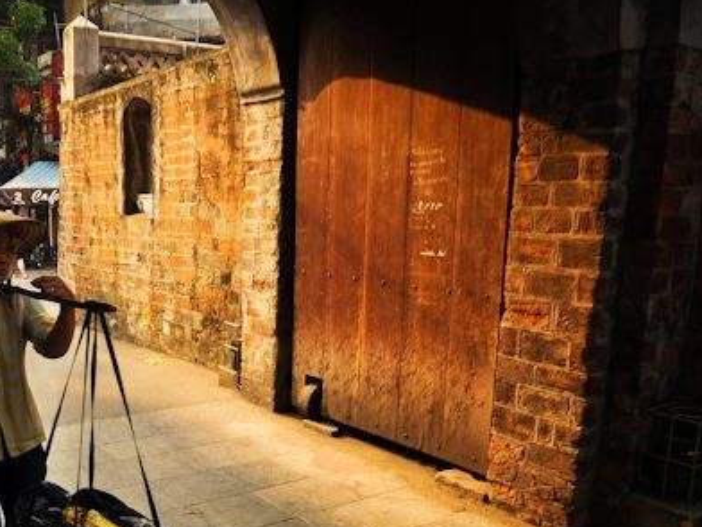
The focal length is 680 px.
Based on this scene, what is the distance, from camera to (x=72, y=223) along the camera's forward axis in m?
9.03

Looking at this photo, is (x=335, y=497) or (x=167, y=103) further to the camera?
(x=167, y=103)

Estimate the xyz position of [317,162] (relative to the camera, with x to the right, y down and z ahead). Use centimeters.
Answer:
(-29, -76, 523)

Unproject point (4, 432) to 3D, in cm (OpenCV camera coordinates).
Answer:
(-125, 62, 224)

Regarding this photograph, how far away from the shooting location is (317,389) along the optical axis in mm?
5312

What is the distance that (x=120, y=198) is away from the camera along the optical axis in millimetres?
7975

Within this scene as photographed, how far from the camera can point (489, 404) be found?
4.30m

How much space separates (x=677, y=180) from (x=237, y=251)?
3680 mm

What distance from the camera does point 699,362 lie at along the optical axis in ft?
13.5

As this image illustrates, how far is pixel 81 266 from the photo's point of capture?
29.1ft

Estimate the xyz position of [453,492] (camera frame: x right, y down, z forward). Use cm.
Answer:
(57, 139, 434)

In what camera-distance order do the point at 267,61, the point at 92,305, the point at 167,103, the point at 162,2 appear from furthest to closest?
the point at 162,2, the point at 167,103, the point at 267,61, the point at 92,305

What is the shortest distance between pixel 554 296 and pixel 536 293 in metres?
0.10

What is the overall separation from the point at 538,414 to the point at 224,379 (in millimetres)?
3105

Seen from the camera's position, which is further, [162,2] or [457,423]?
[162,2]

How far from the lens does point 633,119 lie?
12.5ft

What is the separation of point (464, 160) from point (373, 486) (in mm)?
2074

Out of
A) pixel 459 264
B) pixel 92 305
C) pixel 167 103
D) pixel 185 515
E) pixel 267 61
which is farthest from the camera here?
pixel 167 103

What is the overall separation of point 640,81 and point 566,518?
2250 millimetres

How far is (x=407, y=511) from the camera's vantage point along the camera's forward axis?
4054 millimetres

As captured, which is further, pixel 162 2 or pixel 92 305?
pixel 162 2

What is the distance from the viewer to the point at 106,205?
27.1ft

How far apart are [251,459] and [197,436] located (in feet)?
1.91
